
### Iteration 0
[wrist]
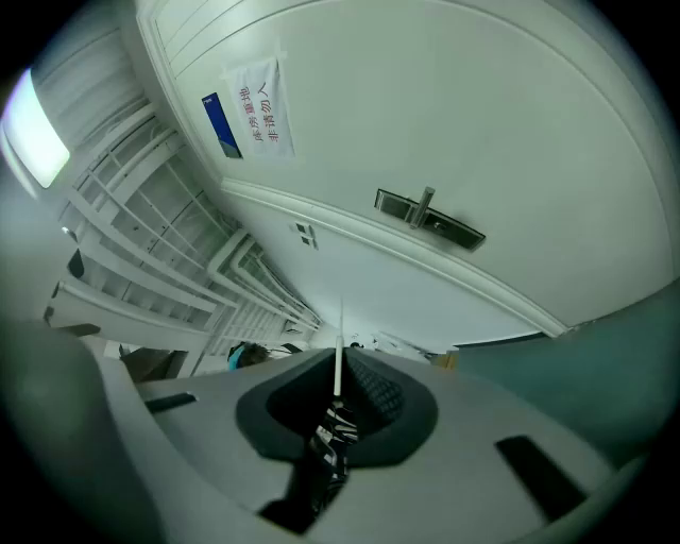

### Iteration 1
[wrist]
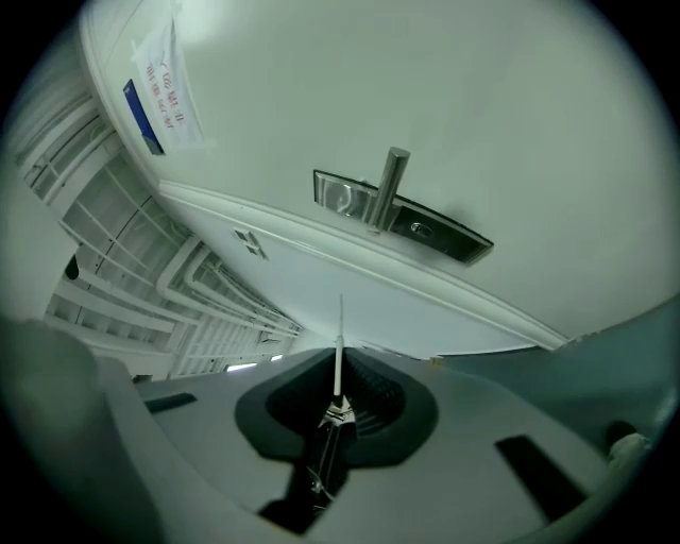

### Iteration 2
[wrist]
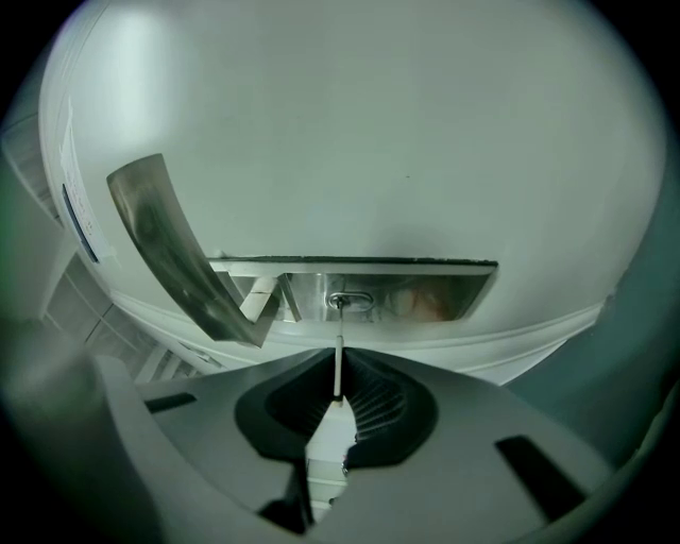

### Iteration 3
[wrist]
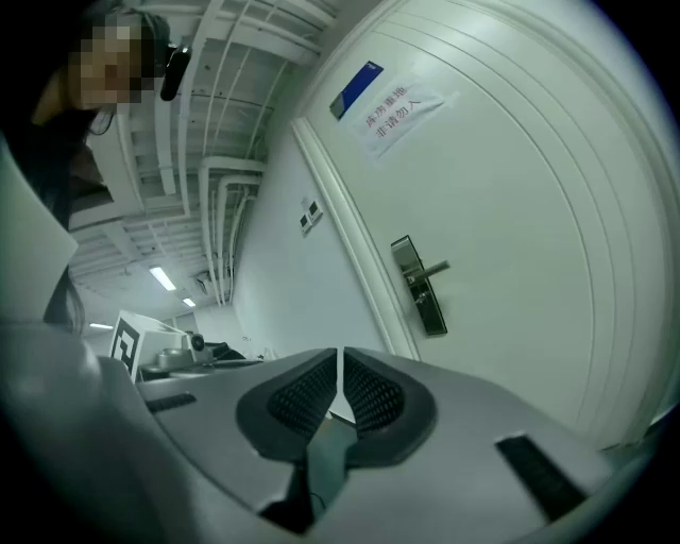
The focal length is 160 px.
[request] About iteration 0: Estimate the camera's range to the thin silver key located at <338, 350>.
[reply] 0.10 metres
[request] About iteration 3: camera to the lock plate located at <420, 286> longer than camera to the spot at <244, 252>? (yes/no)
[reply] No
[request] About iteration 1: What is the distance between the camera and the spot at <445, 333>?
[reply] 0.68 metres
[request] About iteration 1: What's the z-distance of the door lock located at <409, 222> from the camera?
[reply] 0.25 metres
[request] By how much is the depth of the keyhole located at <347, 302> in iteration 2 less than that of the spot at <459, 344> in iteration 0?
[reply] 1.05 metres
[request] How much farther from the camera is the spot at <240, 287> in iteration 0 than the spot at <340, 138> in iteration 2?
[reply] 1.63 metres
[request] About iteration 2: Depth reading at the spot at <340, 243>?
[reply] 0.11 metres
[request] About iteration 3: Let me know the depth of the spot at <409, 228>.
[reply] 0.47 metres
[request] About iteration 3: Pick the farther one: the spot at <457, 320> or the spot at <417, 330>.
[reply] The spot at <417, 330>
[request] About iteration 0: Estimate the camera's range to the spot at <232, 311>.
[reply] 1.89 metres
